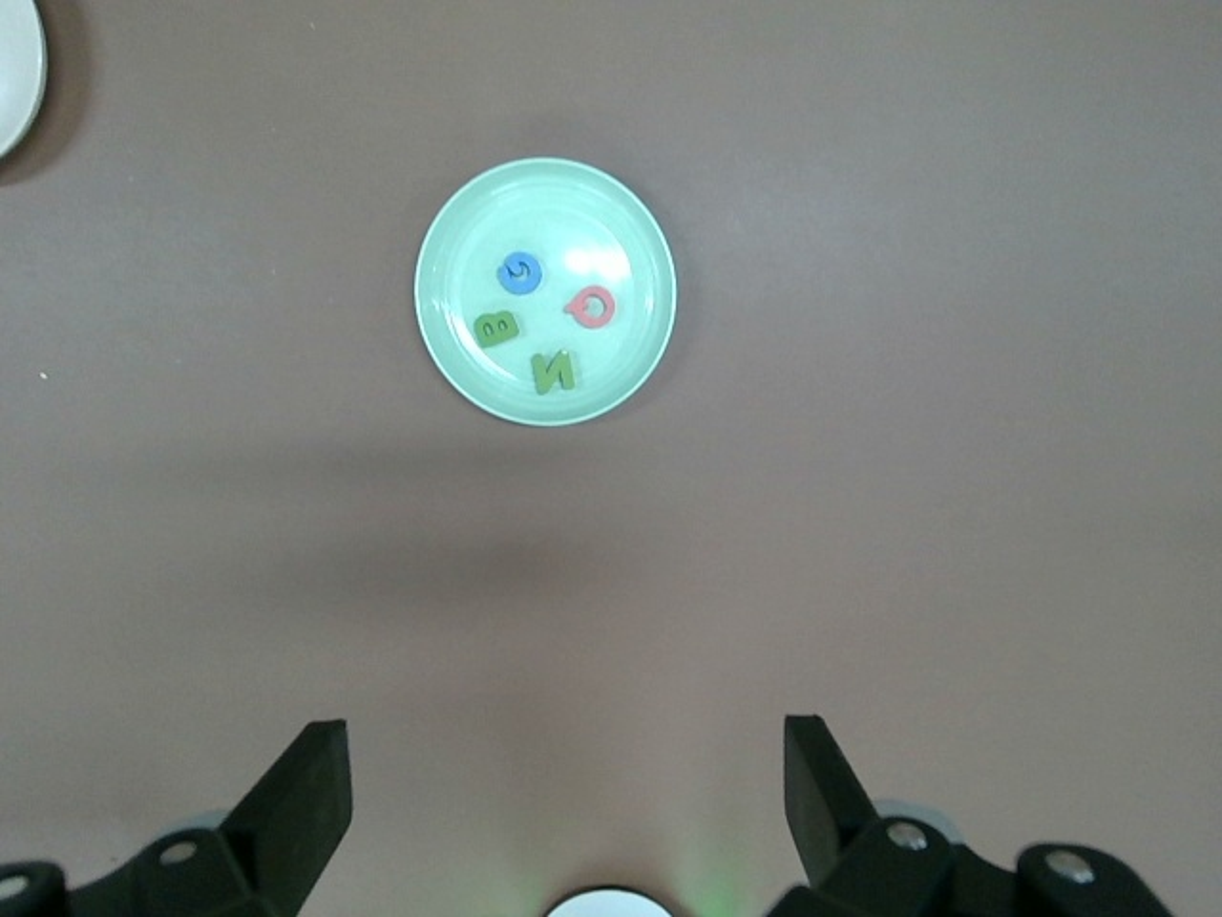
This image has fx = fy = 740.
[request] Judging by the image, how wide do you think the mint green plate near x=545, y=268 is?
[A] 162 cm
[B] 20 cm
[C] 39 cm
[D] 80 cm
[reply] [B] 20 cm
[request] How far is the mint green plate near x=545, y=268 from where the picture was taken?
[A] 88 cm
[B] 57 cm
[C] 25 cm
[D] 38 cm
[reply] [B] 57 cm
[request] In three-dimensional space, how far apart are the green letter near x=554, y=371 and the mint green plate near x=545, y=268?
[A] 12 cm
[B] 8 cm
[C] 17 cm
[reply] [B] 8 cm
